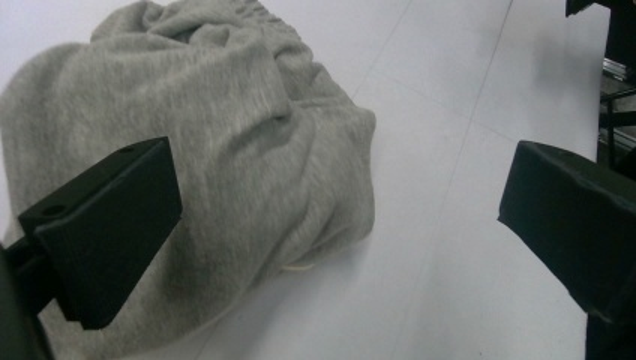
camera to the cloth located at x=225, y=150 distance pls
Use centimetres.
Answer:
Estimated at 10.5 cm.
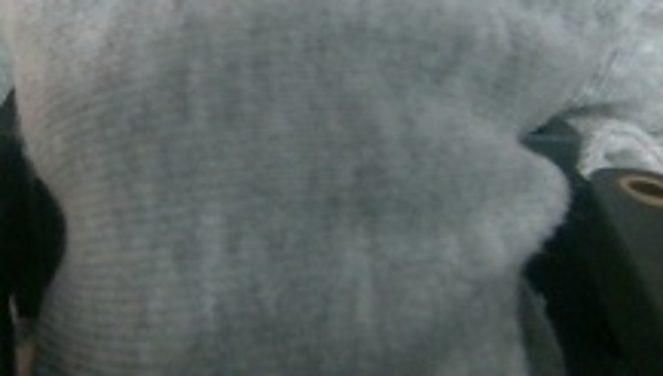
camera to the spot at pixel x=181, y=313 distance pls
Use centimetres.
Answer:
Estimated at 6.7 cm.
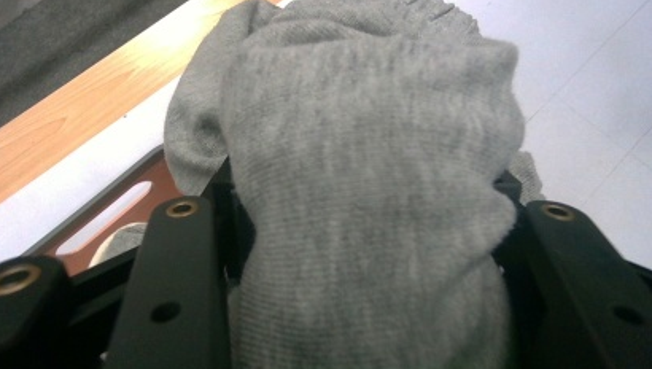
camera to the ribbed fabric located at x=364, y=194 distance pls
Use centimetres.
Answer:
Estimated at 6.9 cm.
